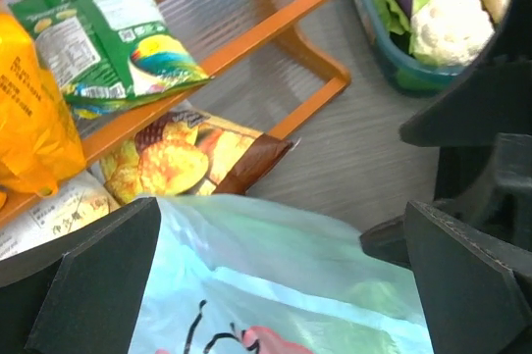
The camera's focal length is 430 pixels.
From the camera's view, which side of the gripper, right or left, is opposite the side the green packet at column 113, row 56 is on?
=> Right
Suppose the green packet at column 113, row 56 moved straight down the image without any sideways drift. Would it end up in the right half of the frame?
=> No
